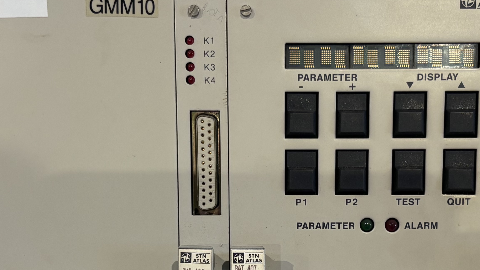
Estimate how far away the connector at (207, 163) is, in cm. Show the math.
Endpoints: (205, 111), (206, 215)
True span: about 4.2 cm
Span in the image = sqrt((206 - 205)^2 + (215 - 111)^2) = 104 px
Focal length: about 890 px
Distance from the camera = focal length * true span / span in the image = 890 * 4.2 / 104 = 35.9 cm
